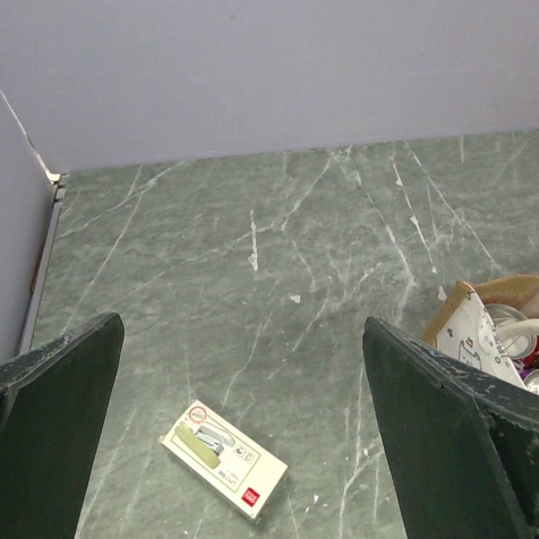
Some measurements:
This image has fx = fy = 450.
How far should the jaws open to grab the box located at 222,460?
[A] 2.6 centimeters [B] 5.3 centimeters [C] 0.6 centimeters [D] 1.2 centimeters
[B]
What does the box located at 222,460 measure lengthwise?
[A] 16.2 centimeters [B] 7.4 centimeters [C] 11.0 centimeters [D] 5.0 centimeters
[C]
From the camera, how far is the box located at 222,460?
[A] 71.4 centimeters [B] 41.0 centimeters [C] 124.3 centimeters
[B]
